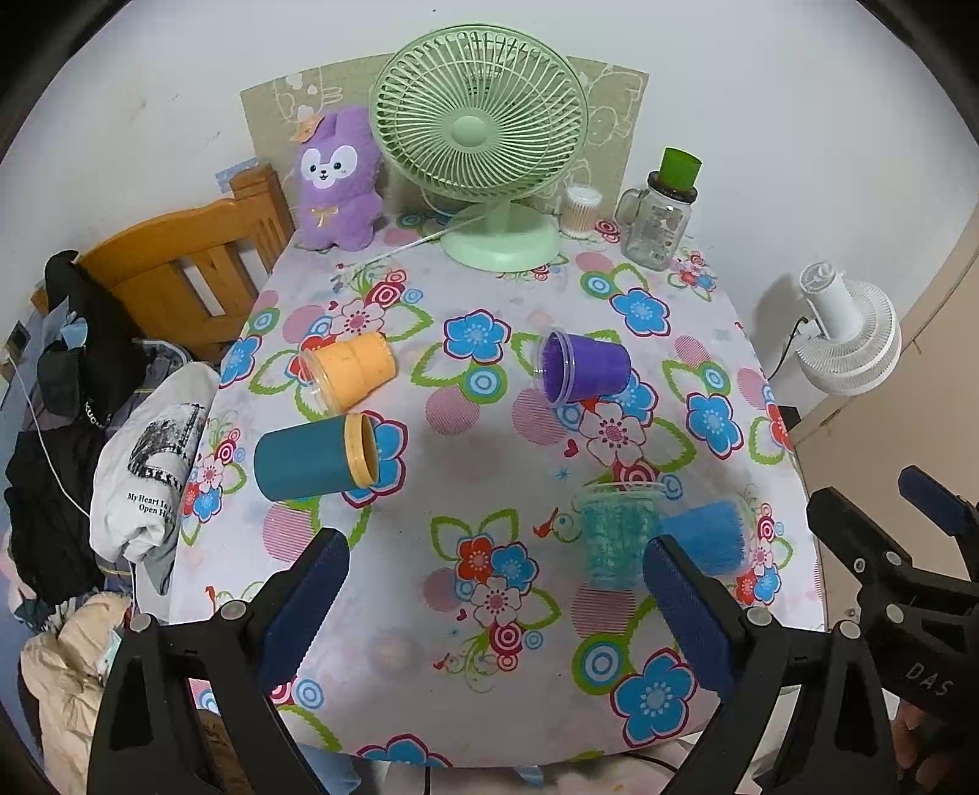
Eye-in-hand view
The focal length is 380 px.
**With y measured upward from the image's bottom edge, is the y of the purple plush toy less than the y of the purple cup? Answer in JSON.**
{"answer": "no"}

**A robot ignoring depth compares the image sizes of the green fan and the green lid. Would it underestimate or overestimate the true size of the green lid relative to the green fan? Answer in JSON.**
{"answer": "underestimate"}

**If the gripper drifted off the purple plush toy and ended up over the green lid, which way did it drift, right or left? Answer in JSON.**
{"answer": "right"}

**Raising the minimum range of a depth filter until one of the green fan or the green lid is dropped, which goes first? Answer in JSON.**
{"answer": "the green fan"}

**To swap the places of the purple cup and the purple plush toy, which way in the image must the purple cup move, right or left? Answer in JSON.**
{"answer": "left"}

**Would pulling the green fan toward the green lid mean dragging it to the left in the image? Answer in JSON.**
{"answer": "no"}

